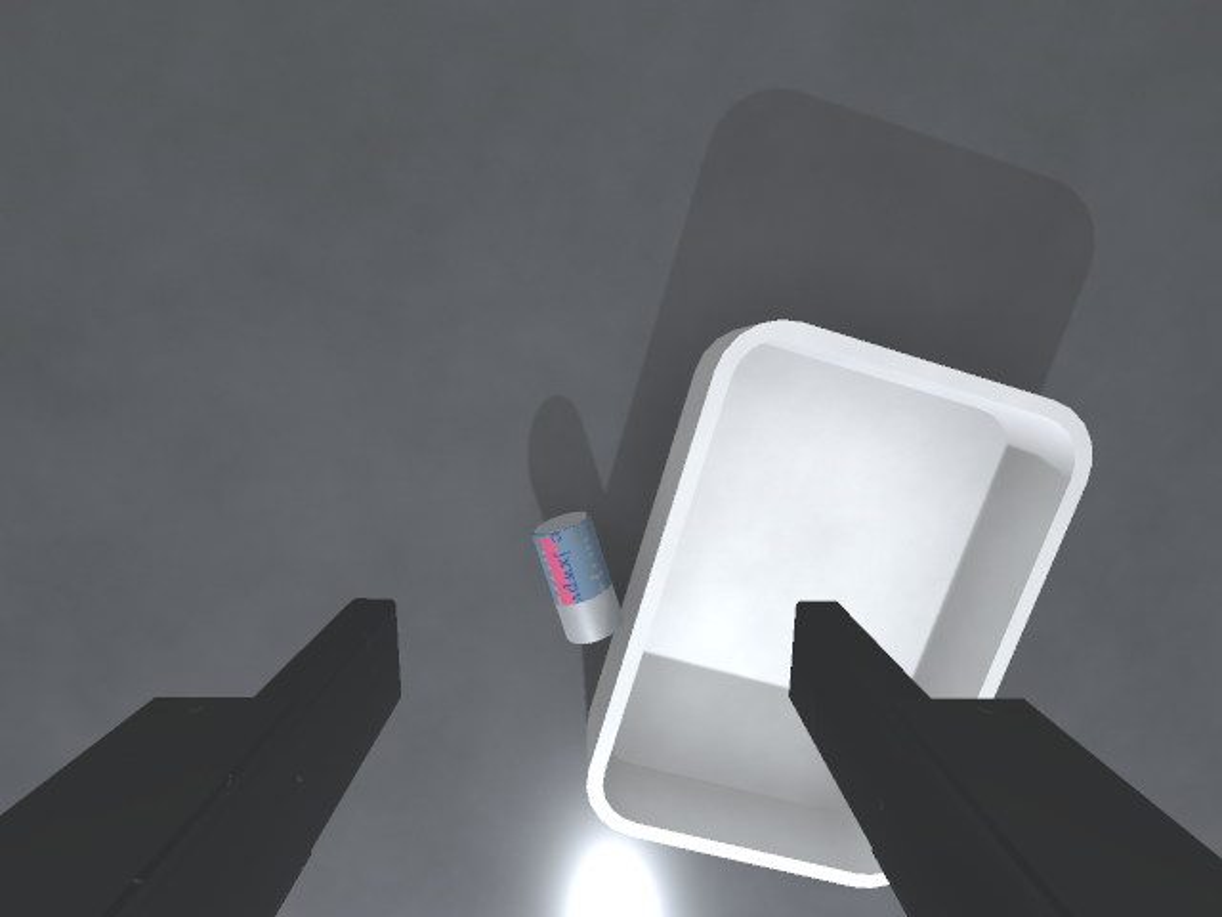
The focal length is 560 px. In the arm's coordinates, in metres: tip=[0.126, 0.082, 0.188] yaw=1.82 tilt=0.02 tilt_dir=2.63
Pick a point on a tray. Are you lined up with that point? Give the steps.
Tray: pixel (816, 520)
Going straight down, the gripper lands at: (594, 495)
Error right in the picture ≈ 0.100 m
Error up in the picture ≈ -0.010 m
Picture right, in the arm's axes = (cos(yaw), sin(yaw)) = (cos(1.82), sin(1.82)) = (-0.247, 0.969)
Picture up, in the arm's axes = (-sin(yaw), cos(yaw)) = (-0.969, -0.247)
Move = error right × picture right + error up × picture up = 0.100 × (-0.247, 0.969) + (-0.010) × (-0.969, -0.247) = (-0.015, 0.099) m
Goal = tip + move = (0.126, 0.082) + (-0.015, 0.099) = (0.111, 0.181) m
Distance to move = √((-0.015)² + 0.099²) = 0.100 m
Lined up (within 0.02 m)? 0.100 ≥ 0.02, so no
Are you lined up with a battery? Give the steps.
Battery: pixel (577, 577)
Going straight down, the gripper lands at: (594, 495)
Error right in the picture ≈ -0.007 m
Error up in the picture ≈ -0.028 m
Picture right, in the arm's axes = (cos(yaw), sin(yaw)) = (cos(1.82), sin(1.82)) = (-0.247, 0.969)
Picture up, in the arm's axes = (-sin(yaw), cos(yaw)) = (-0.969, -0.247)
Move = error right × picture right + error up × picture up = -0.007 × (-0.247, 0.969) + (-0.028) × (-0.969, -0.247) = (0.029, 0.000) m
Goal = tip + move = (0.126, 0.082) + (0.029, 0.000) = (0.155, 0.082) m
Distance to move = √(0.029² + 0.000²) = 0.029 m
Lined up (within 0.02 m)? 0.029 ≥ 0.02, so no
